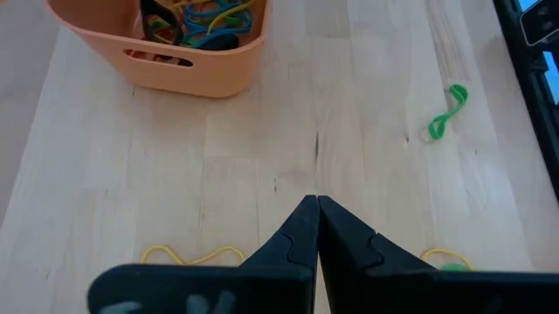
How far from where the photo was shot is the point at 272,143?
0.248 m

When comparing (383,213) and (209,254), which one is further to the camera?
(383,213)

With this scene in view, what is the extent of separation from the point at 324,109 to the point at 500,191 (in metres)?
0.179

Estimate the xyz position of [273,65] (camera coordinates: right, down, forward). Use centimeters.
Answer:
(-0.8, -9.2, 27.4)

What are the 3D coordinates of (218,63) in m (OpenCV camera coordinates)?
(-0.043, -0.067, 0.193)

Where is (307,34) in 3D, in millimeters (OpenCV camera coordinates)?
(27, -130, 291)

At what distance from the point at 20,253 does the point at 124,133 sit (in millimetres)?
110

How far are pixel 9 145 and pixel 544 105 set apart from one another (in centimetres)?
49.3

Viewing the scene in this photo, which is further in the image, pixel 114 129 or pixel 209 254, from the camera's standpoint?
pixel 114 129

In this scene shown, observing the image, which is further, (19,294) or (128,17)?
(128,17)

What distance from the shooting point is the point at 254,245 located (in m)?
0.219

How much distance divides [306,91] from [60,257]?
23.7 cm

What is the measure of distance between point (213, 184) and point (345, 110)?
0.453ft

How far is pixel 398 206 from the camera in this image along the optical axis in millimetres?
242

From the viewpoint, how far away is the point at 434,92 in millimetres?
285

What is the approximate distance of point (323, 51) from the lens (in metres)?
0.286

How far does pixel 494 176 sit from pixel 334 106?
0.163m

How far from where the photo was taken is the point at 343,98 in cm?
27.1

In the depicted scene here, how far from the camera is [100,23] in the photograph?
224mm

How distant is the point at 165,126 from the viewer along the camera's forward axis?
24.2 cm

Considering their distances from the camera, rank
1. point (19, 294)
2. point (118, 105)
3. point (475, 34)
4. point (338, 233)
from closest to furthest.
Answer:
point (338, 233) < point (19, 294) < point (118, 105) < point (475, 34)

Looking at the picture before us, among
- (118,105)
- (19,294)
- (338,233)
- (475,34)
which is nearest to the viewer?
(338,233)

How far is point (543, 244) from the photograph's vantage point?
0.245 m
